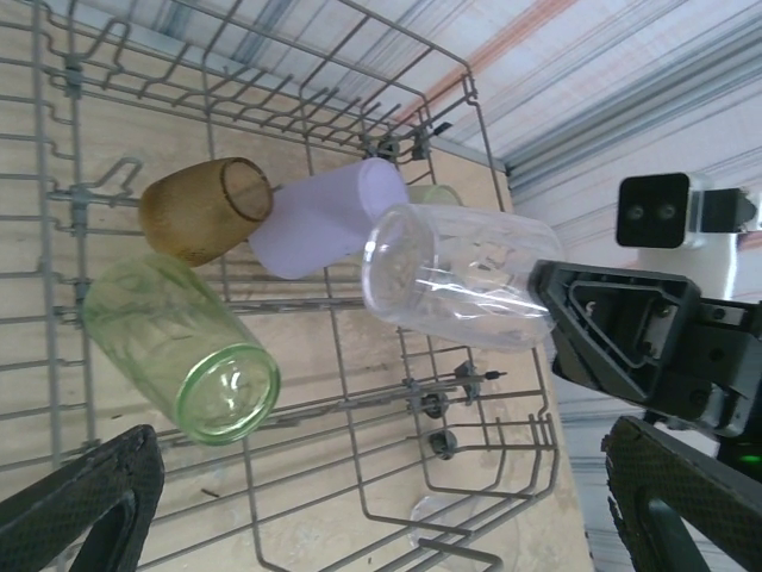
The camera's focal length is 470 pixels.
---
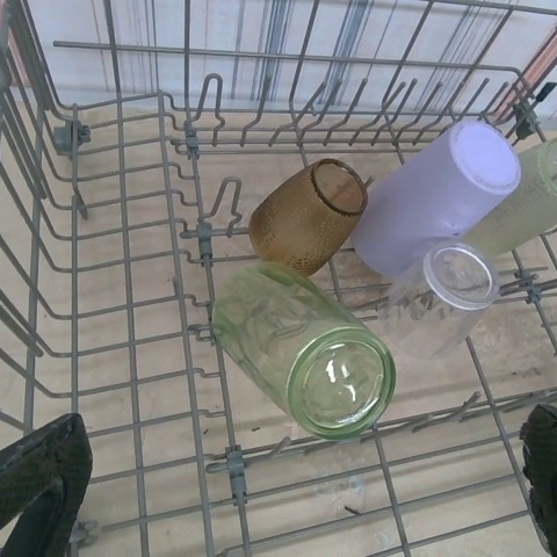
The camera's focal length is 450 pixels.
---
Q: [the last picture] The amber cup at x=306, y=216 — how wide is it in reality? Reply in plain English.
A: The amber cup at x=306, y=216 is approximately 2.5 inches in width.
